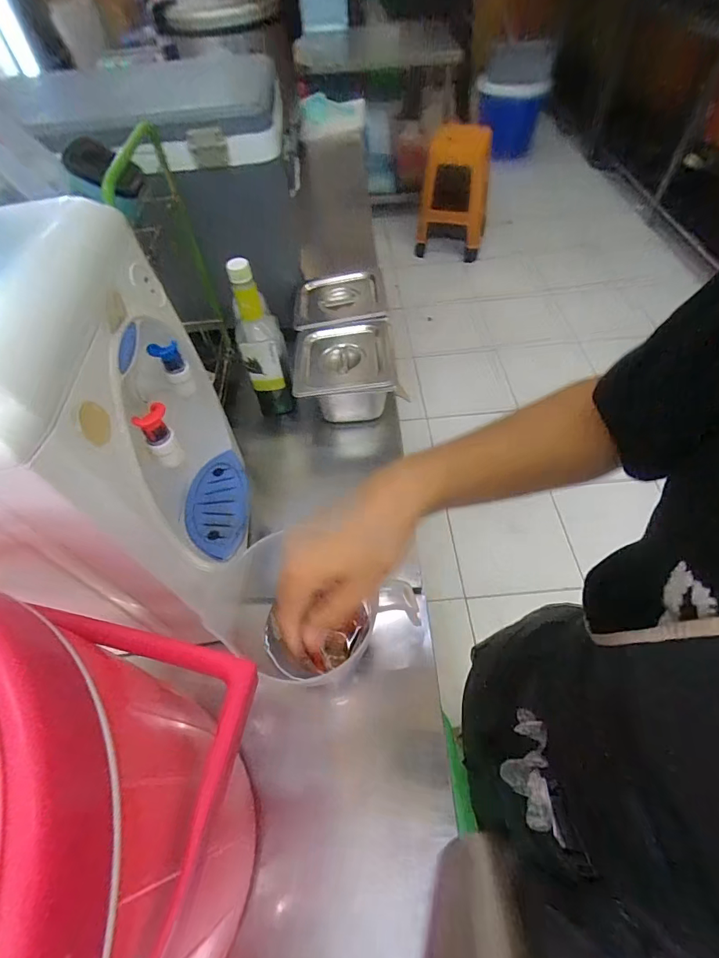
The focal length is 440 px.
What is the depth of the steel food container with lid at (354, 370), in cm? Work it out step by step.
Edge pixels: (292, 370), (397, 370)
Real span ≈ 18.5 cm
Span in pixels = 397 - 292 = 105 px
Depth = focal length * real span / span in pixels = 440 * 18.5 / 105 = 77.5 cm
